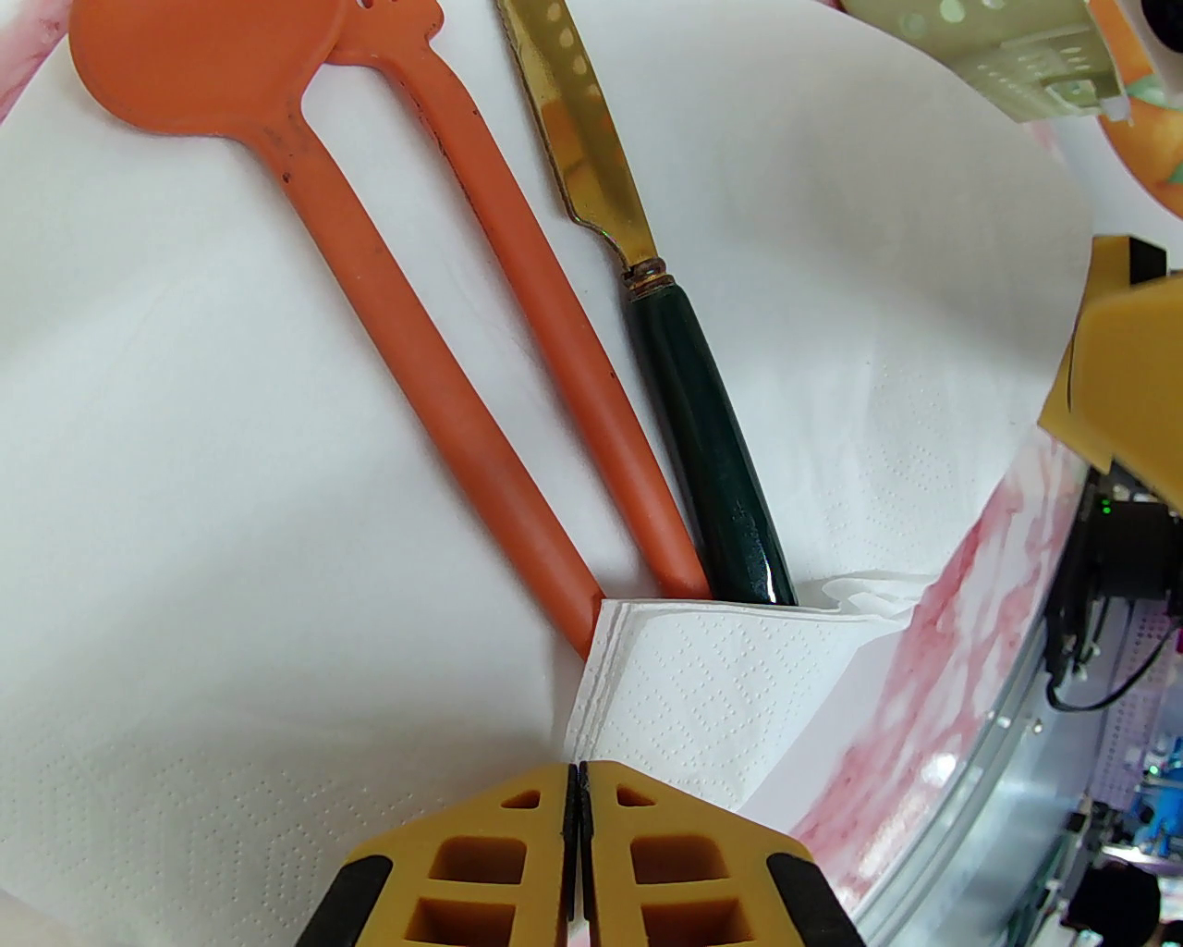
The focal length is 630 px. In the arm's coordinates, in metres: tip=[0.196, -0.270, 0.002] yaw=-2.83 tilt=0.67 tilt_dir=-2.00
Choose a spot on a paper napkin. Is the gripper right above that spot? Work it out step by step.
Paper napkin: pixel (231, 555)
Going straight down, the gripper lands at: (543, 764)
Gap right in the picture ~ -0.045 m
Gap up in the picture ~ 0.036 m
Picture right, in the arm's axes = (cos(yaw), sin(yaw)) = (cos(-2.83), sin(-2.83)) = (-0.952, -0.307)
Picture up, in the arm's axes = (-sin(yaw), cos(yaw)) = (0.307, -0.952)
Move = gap right * picture right + gap up * picture up = -0.045 * (-0.952, -0.307) + 0.036 * (0.307, -0.952) = (0.054, -0.020) m
New position = tip + move = (0.196, -0.270) + (0.054, -0.020) = (0.250, -0.290) m
Distance to move = sqrt(0.054**2 + (-0.020)**2) = 0.058 m
Lined up (within 0.02 m)? 0.058 >= 0.02, so no
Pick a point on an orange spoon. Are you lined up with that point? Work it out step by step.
Orange spoon: pixel (201, 65)
Going straight down, the gripper lands at: (543, 764)
Gap right in the picture ~ -0.057 m
Gap up in the picture ~ 0.099 m
Picture right, in the arm's axes = (cos(yaw), sin(yaw)) = (cos(-2.83), sin(-2.83)) = (-0.952, -0.307)
Picture up, in the arm's axes = (-sin(yaw), cos(yaw)) = (0.307, -0.952)
Move = gap right * picture right + gap up * picture up = -0.057 * (-0.952, -0.307) + 0.099 * (0.307, -0.952) = (0.085, -0.077) m
New position = tip + move = (0.196, -0.270) + (0.085, -0.077) = (0.281, -0.347) m
Distance to move = sqrt(0.085**2 + (-0.077)**2) = 0.115 m
Lined up (within 0.02 m)? 0.115 >= 0.02, so no
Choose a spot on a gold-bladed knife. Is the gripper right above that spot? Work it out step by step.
Gold-bladed knife: pixel (713, 443)
Going straight down, the gripper lands at: (543, 764)
Gap right in the picture ~ 0.025 m
Gap up in the picture ~ 0.051 m
Picture right, in the arm's axes = (cos(yaw), sin(yaw)) = (cos(-2.83), sin(-2.83)) = (-0.952, -0.307)
Picture up, in the arm's axes = (-sin(yaw), cos(yaw)) = (0.307, -0.952)
Move = gap right * picture right + gap up * picture up = 0.025 * (-0.952, -0.307) + 0.051 * (0.307, -0.952) = (-0.008, -0.056) m
New position = tip + move = (0.196, -0.270) + (-0.008, -0.056) = (0.188, -0.326) m
Distance to move = sqrt((-0.008)**2 + (-0.056)**2) = 0.057 m
Lined up (within 0.02 m)? 0.057 >= 0.02, so no
